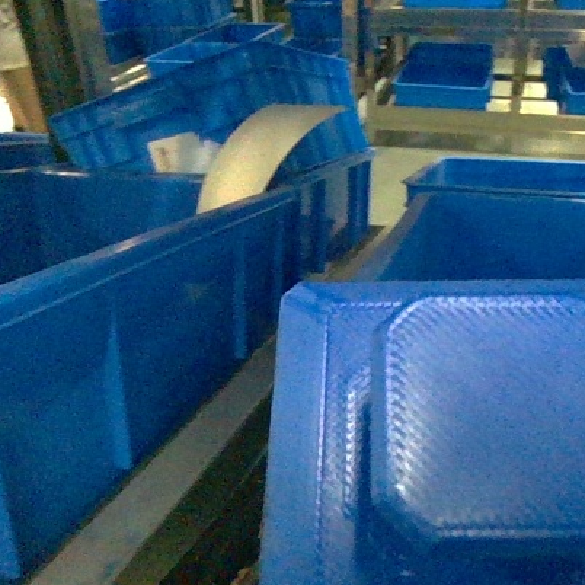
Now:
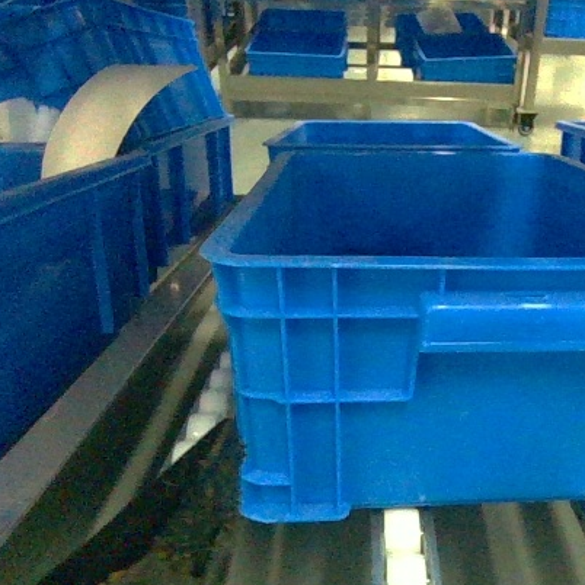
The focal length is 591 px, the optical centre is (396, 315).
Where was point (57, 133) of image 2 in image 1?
[216, 167]
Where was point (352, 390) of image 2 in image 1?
hidden
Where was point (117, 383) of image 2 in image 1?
[242, 413]
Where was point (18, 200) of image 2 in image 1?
[174, 235]
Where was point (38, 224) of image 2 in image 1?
[189, 257]
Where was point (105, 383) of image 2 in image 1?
[232, 412]
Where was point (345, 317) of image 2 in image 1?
hidden
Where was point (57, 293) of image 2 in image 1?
[199, 320]
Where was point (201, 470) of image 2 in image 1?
on the gripper
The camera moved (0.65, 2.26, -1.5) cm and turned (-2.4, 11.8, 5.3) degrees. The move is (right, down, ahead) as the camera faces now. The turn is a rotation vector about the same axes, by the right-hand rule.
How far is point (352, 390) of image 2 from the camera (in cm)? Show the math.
In image 1: hidden, so can't triangulate
Depth by eye ≈ 31.1 cm
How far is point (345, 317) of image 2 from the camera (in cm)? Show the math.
In image 1: hidden, so can't triangulate
Depth by eye ≈ 28.7 cm
